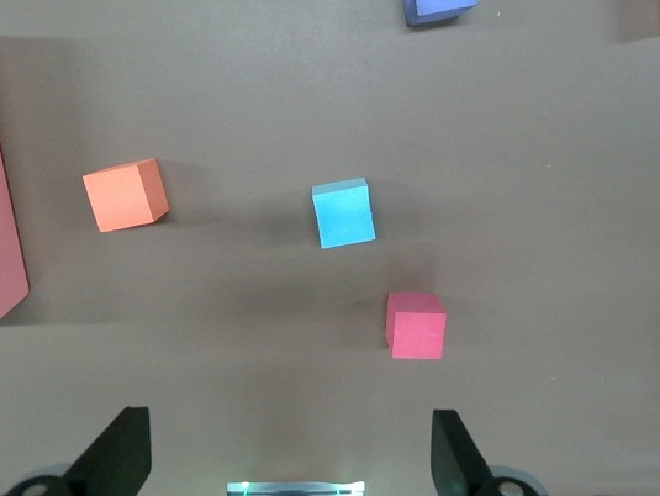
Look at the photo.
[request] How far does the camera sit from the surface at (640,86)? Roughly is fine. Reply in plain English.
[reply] Around 53 cm.
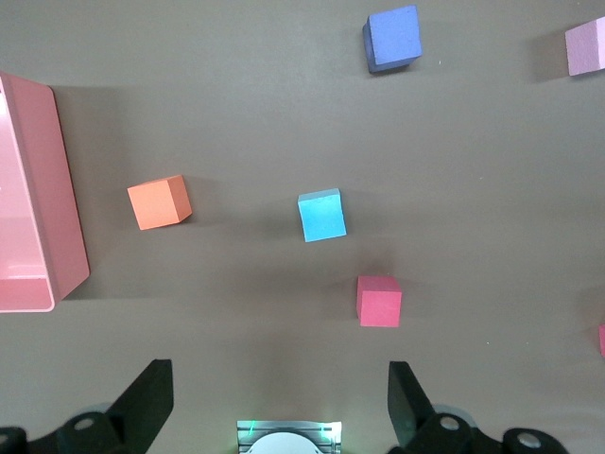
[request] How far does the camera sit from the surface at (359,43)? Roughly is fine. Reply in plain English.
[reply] Around 51 cm.
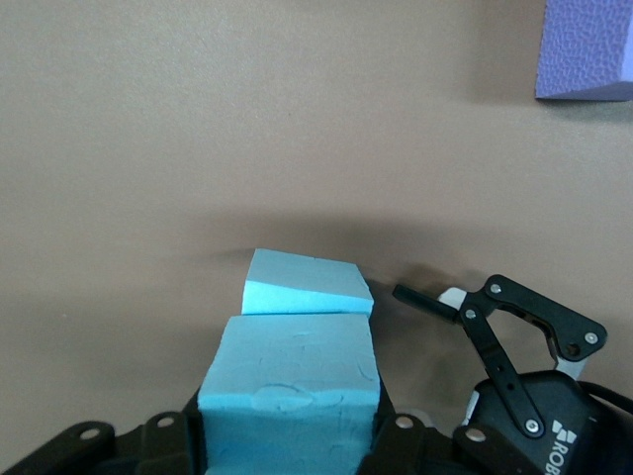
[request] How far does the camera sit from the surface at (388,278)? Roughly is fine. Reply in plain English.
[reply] Around 24 cm.
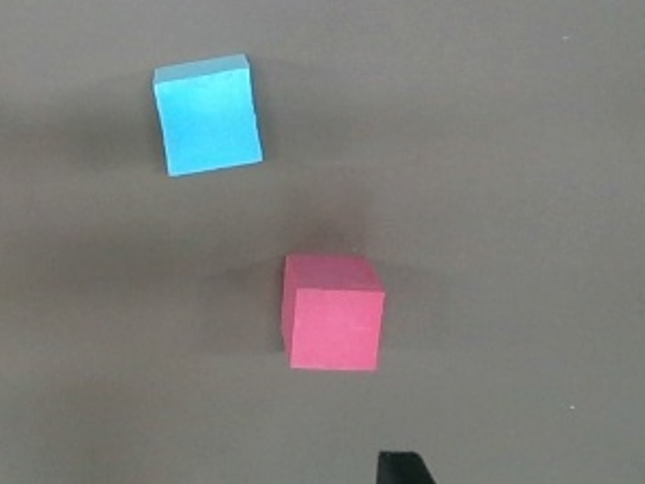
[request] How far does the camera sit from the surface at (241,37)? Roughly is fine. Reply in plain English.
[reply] Around 55 cm.
